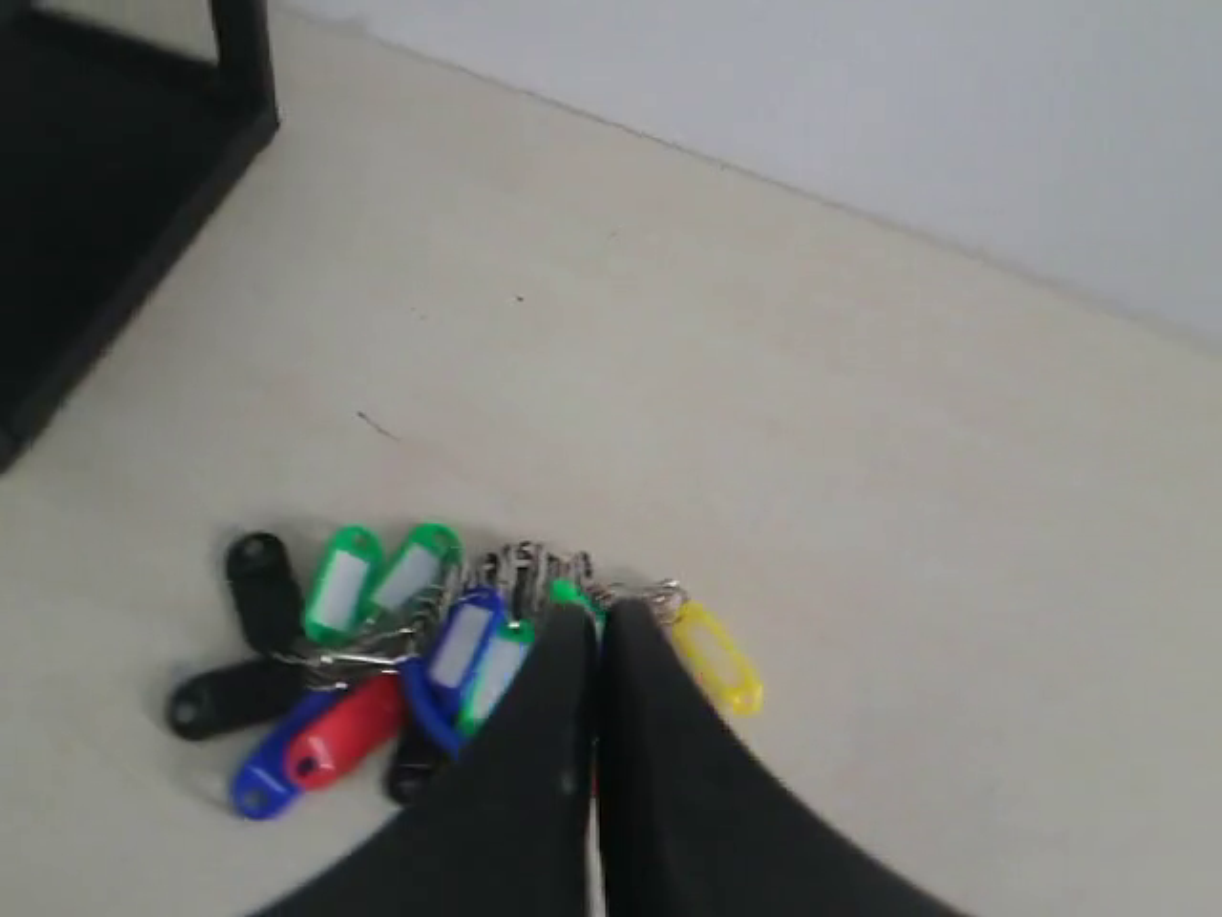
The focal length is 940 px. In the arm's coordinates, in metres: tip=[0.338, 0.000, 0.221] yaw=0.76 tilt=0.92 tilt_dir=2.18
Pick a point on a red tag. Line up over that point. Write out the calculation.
Red tag: pixel (346, 730)
Spot straight below the gripper: (451, 876)
Offset right in the image ≈ -0.040 m
Offset up in the image ≈ 0.042 m
Image right, in the arm's axes = (cos(yaw), sin(yaw)) = (cos(0.76), sin(0.76)) = (0.725, 0.689)
Image up, in the arm's axes = (-sin(yaw), cos(yaw)) = (-0.689, 0.725)
Move = offset right × image right + offset up × image up = -0.040 × (0.725, 0.689) + 0.042 × (-0.689, 0.725) = (-0.058, 0.003) m
Target = tip + move = (0.338, 0.000) + (-0.058, 0.003) = (0.280, 0.003) m
Length of the move = √((-0.058)² + 0.003²) = 0.058 m
Lined up before moving (within 0.02 m)? 0.058 ≥ 0.02, so no
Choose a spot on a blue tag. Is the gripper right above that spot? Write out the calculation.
Blue tag: pixel (461, 648)
Spot straight below the gripper: (451, 876)
Offset right in the image ≈ -0.005 m
Offset up in the image ≈ 0.071 m
Image right, in the arm's axes = (cos(yaw), sin(yaw)) = (cos(0.76), sin(0.76)) = (0.725, 0.689)
Image up, in the arm's axes = (-sin(yaw), cos(yaw)) = (-0.689, 0.725)
Move = offset right × image right + offset up × image up = -0.005 × (0.725, 0.689) + 0.071 × (-0.689, 0.725) = (-0.053, 0.048) m
Target = tip + move = (0.338, 0.000) + (-0.053, 0.048) = (0.285, 0.048) m
Length of the move = √((-0.053)² + 0.048²) = 0.072 m
Lined up (within 0.02 m)? 0.072 ≥ 0.02, so no
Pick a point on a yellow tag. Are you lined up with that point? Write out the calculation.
Yellow tag: pixel (716, 660)
Spot straight below the gripper: (451, 876)
Offset right in the image ≈ 0.101 m
Offset up in the image ≈ 0.081 m
Image right, in the arm's axes = (cos(yaw), sin(yaw)) = (cos(0.76), sin(0.76)) = (0.725, 0.689)
Image up, in the arm's axes = (-sin(yaw), cos(yaw)) = (-0.689, 0.725)
Move = offset right × image right + offset up × image up = 0.101 × (0.725, 0.689) + 0.081 × (-0.689, 0.725) = (0.017, 0.128) m
Target = tip + move = (0.338, 0.000) + (0.017, 0.128) = (0.355, 0.128) m
Length of the move = √(0.017² + 0.128²) = 0.129 m
Lined up (within 0.02 m)? 0.129 ≥ 0.02, so no
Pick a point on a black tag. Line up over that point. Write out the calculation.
Black tag: pixel (258, 570)
Spot straight below the gripper: (451, 876)
Offset right in the image ≈ -0.080 m
Offset up in the image ≈ 0.098 m
Image right, in the arm's axes = (cos(yaw), sin(yaw)) = (cos(0.76), sin(0.76)) = (0.725, 0.689)
Image up, in the arm's axes = (-sin(yaw), cos(yaw)) = (-0.689, 0.725)
Move = offset right × image right + offset up × image up = -0.080 × (0.725, 0.689) + 0.098 × (-0.689, 0.725) = (-0.126, 0.016) m
Target = tip + move = (0.338, 0.000) + (-0.126, 0.016) = (0.212, 0.016) m
Length of the move = √((-0.126)² + 0.016²) = 0.127 m
Lined up before moving (within 0.02 m)? 0.127 ≥ 0.02, so no
